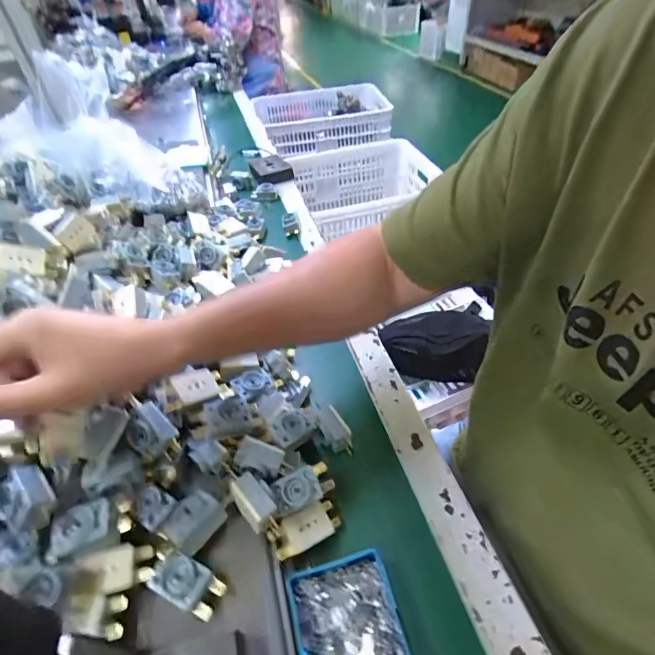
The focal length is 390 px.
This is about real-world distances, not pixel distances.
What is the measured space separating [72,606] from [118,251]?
331 millimetres

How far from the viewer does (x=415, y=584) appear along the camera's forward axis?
0.978ft

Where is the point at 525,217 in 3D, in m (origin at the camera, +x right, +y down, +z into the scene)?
(0.141, -0.078, 0.280)

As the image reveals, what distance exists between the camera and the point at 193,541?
0.286 metres

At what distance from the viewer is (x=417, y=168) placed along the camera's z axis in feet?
3.935

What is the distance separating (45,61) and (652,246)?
0.920 meters

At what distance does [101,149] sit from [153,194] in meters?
0.306

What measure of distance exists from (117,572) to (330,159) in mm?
1241

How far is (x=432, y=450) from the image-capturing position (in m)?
0.374

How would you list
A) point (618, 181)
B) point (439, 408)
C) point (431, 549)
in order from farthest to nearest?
point (439, 408) > point (431, 549) > point (618, 181)

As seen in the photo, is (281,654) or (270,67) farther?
(270,67)

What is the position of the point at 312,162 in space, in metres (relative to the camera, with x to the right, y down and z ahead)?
(-0.048, -0.532, 1.269)

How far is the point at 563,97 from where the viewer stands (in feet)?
0.737

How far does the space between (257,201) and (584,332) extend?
577 millimetres

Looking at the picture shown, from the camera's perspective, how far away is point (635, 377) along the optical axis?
22.6cm

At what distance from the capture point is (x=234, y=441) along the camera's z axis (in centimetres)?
33.5

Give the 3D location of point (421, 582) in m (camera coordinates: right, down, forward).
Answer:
(0.072, 0.193, 0.299)

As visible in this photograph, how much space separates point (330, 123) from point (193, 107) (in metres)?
0.530

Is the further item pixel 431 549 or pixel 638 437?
pixel 431 549

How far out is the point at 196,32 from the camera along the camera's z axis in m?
1.875

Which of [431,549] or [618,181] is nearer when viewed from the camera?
[618,181]

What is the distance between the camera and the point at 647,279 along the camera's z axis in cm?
21.0

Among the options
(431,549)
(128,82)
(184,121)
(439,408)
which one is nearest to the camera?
(431,549)
